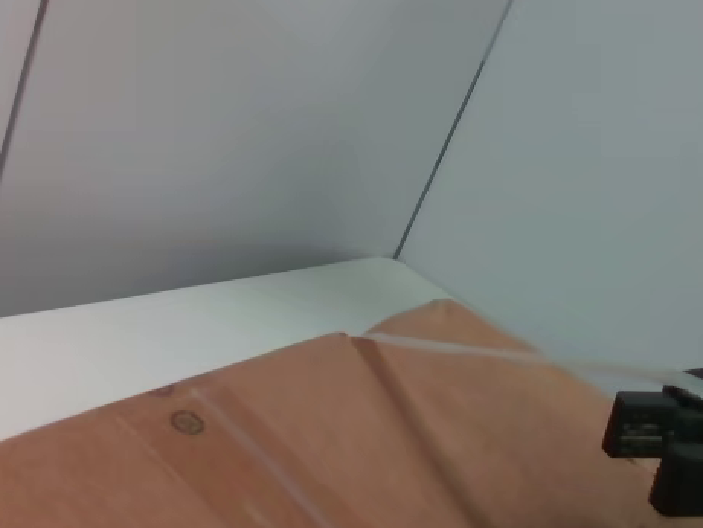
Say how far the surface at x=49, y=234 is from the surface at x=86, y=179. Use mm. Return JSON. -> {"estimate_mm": 44}
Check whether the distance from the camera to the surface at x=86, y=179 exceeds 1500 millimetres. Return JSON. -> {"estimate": false}
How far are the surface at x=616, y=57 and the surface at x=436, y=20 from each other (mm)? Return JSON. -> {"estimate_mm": 157}
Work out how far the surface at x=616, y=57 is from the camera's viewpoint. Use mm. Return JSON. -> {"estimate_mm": 788}
